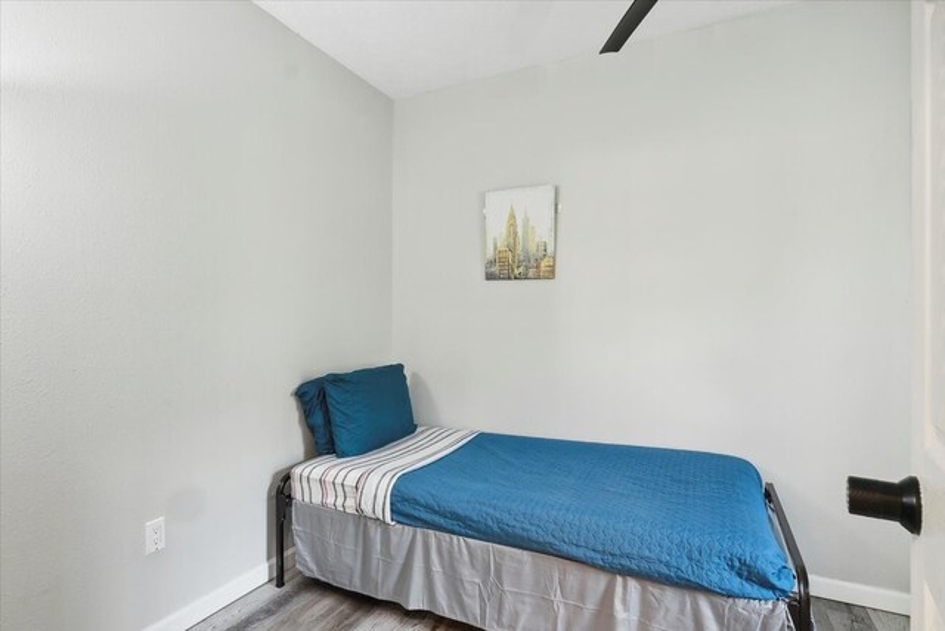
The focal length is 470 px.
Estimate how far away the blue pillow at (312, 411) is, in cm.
229.7
